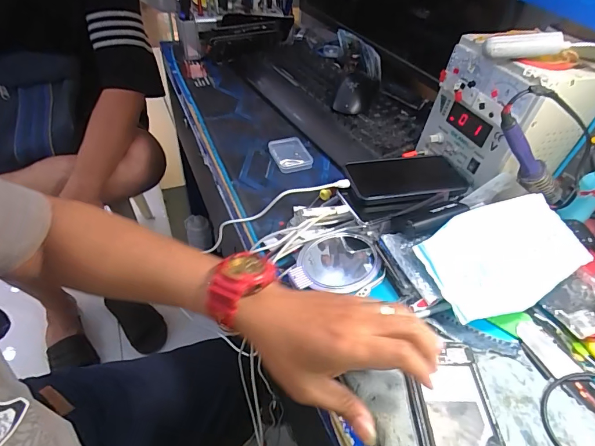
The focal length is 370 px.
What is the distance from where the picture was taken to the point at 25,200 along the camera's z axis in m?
0.35

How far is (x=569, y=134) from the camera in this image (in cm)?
48.6

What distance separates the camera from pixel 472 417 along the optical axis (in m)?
0.33

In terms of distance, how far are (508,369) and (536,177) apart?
0.755 feet

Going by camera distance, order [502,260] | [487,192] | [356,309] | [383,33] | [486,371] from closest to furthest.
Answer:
[356,309] → [486,371] → [502,260] → [487,192] → [383,33]

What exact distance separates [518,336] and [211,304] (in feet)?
1.06

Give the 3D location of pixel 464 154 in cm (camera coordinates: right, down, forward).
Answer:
(23.3, -9.6, 51.1)

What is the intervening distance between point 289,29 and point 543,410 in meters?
0.85

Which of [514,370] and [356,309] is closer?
[356,309]

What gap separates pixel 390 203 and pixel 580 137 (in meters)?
0.29

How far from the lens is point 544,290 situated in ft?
1.30

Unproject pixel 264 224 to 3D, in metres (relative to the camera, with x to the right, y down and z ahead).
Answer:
(-0.044, 0.001, 0.497)

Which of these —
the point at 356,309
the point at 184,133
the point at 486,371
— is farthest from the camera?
the point at 184,133

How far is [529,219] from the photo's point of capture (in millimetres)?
430

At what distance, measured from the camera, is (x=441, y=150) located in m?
0.55

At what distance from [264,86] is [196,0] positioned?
23.4 centimetres

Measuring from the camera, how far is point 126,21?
2.676 feet

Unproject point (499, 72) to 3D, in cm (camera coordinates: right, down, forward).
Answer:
(24.1, -18.0, 43.5)

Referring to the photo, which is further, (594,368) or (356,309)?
(594,368)

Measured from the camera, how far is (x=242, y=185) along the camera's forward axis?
0.56 metres

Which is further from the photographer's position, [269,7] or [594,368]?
[269,7]

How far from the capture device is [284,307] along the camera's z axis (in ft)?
1.02

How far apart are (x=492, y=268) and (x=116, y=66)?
0.87 m
